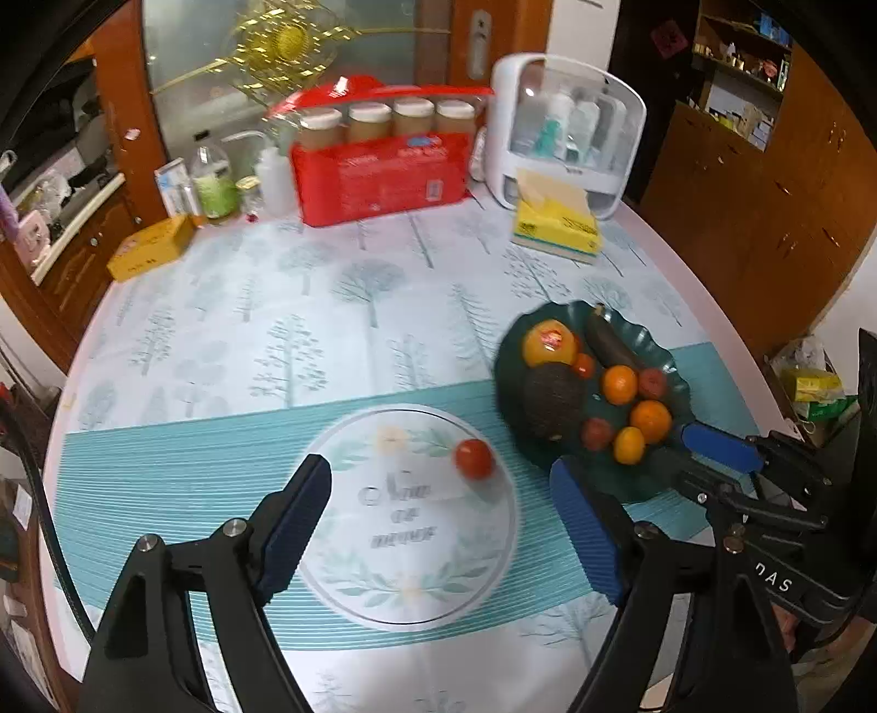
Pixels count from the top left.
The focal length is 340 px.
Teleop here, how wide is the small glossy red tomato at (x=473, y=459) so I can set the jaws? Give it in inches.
That'd be about 1.3 in.
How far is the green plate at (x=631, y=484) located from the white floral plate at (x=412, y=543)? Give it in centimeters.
Approximately 20.6 cm.
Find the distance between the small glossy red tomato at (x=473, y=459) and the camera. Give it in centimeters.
Estimated at 26.9 cm.
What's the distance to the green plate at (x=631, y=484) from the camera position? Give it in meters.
It's about 0.265 m away.
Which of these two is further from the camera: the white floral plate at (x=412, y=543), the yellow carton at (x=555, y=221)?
It would be the yellow carton.
